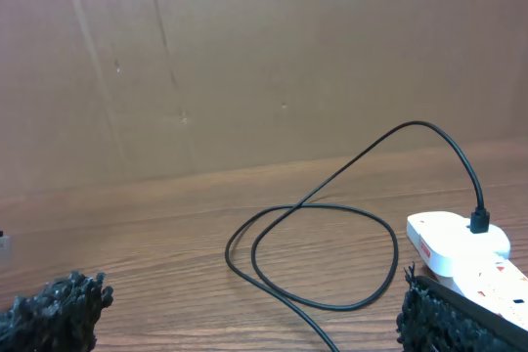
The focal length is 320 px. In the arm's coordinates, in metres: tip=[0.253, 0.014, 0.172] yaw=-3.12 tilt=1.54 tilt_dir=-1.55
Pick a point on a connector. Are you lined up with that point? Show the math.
Connector: at (479, 218)
Where the gripper would land if lowered vertically: below the picture
Gap right in the picture ≈ 0.188 m
Gap up in the picture ≈ 0.168 m
Picture right, in the arm's axes = (cos(yaw), sin(yaw)) = (cos(-3.12), sin(-3.12)) = (-1.000, -0.022)
Picture up, in the arm's axes = (-sin(yaw), cos(yaw)) = (0.022, -1.000)
Move = gap right * picture right + gap up * picture up = 0.188 * (-1.000, -0.022) + 0.168 * (0.022, -1.000) = (-0.184, -0.172) m
New position = tip + move = (0.253, 0.014) + (-0.184, -0.172) = (0.069, -0.158) m
Length of the move = sqrt((-0.184)^2 + (-0.172)^2) = 0.252 m
Lined up (within 0.02 m)? 0.252 >= 0.02, so no
